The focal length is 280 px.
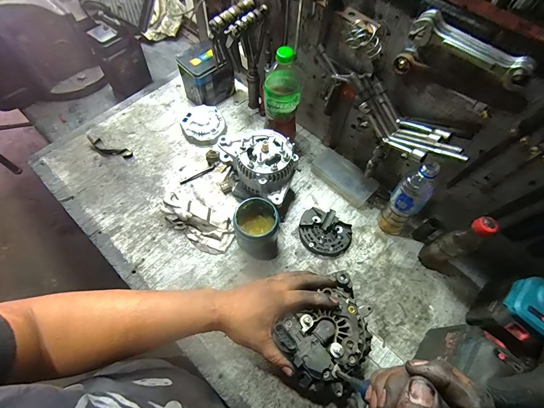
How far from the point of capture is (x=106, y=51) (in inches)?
28.95

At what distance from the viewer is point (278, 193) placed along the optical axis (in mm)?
607

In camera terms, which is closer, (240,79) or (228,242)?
(228,242)

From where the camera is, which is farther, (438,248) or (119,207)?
(119,207)

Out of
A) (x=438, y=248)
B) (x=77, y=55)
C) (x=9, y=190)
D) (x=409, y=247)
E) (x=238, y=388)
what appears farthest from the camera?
(x=9, y=190)

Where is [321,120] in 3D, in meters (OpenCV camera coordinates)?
(0.130, -0.217, 0.727)

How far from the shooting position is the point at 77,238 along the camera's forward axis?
1.549 metres

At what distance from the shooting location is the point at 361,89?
1.585 ft

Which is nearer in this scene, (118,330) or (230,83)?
(118,330)

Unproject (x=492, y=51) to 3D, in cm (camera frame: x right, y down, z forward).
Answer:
(28.6, -19.7, 36.3)

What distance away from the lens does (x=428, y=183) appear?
518mm

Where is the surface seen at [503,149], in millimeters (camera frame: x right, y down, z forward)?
(363, -85, 439)

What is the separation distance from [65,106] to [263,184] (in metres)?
0.669

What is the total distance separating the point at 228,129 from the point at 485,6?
577mm

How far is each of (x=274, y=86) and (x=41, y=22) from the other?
60.9cm

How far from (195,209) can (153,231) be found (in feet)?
0.370

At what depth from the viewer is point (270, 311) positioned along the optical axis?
0.388 metres

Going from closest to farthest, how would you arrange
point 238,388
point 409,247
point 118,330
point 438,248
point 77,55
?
point 118,330
point 238,388
point 438,248
point 409,247
point 77,55

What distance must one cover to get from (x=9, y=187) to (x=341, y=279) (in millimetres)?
1858

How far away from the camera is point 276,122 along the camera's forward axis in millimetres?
653

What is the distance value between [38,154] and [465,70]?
93.2cm

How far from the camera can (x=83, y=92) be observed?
82.2 cm

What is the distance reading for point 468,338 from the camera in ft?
1.441
